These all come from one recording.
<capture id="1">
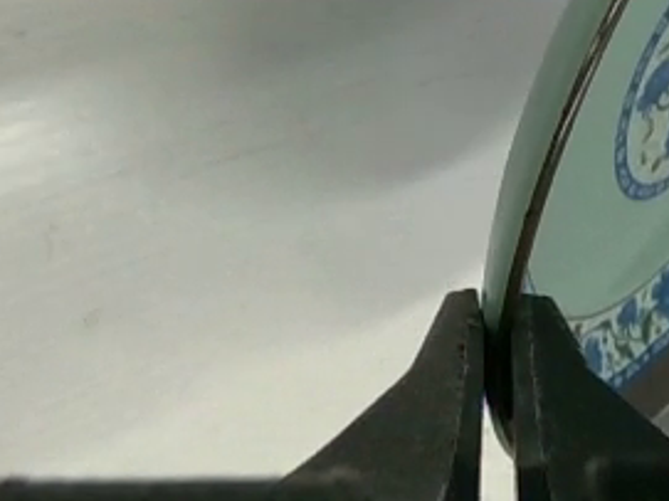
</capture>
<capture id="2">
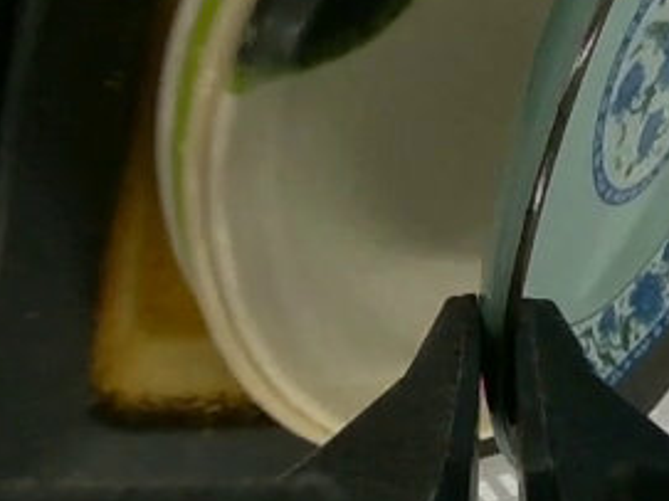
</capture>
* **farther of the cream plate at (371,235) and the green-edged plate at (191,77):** The cream plate.
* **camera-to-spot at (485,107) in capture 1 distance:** 27.8 cm.
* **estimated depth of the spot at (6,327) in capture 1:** 22.3 cm.
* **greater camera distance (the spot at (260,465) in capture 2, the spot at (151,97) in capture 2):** The spot at (260,465) in capture 2.
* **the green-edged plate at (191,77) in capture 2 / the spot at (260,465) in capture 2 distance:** 10.1 cm.
